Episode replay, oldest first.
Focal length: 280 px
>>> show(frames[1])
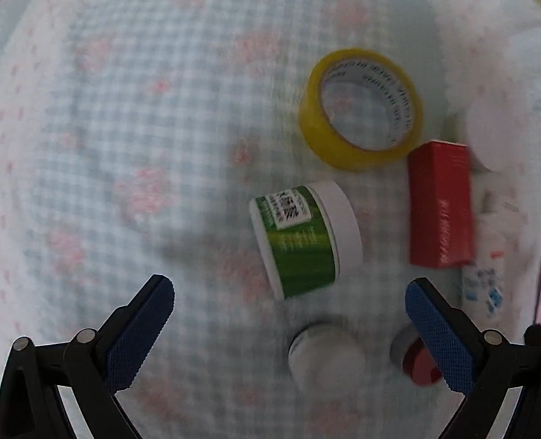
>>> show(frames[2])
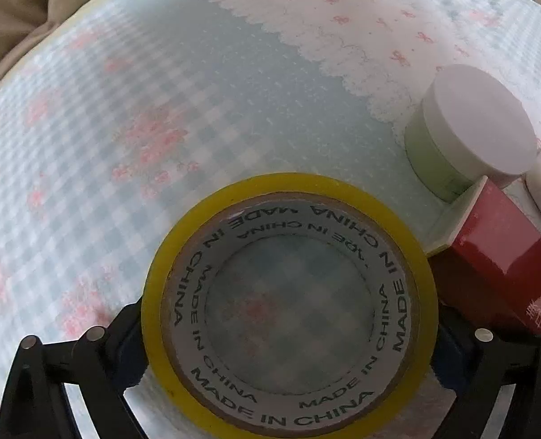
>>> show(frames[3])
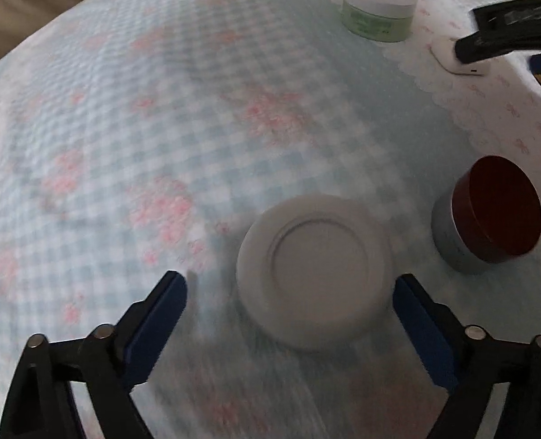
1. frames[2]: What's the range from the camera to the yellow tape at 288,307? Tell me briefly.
Roughly 10.4 cm.
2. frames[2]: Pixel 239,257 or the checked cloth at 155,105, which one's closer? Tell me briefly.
Pixel 239,257 is nearer the lens.
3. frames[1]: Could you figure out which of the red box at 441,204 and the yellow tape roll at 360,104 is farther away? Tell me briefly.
the yellow tape roll
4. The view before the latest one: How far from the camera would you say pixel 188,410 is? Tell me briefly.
Estimated at 7.0 cm.
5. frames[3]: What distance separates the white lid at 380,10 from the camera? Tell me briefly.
Roughly 15.9 cm from the viewpoint.
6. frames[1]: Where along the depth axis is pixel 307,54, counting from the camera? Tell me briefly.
About 21.0 cm from the camera.
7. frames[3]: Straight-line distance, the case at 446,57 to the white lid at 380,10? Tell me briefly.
I'd say 6.7 cm.
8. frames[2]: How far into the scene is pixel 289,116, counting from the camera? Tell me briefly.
13.1 cm, roughly.
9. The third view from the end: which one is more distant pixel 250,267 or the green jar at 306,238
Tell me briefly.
Pixel 250,267 is further.
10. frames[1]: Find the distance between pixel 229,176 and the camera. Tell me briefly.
Roughly 20.3 cm from the viewpoint.
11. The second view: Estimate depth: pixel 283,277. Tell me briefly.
10.8 cm or so.
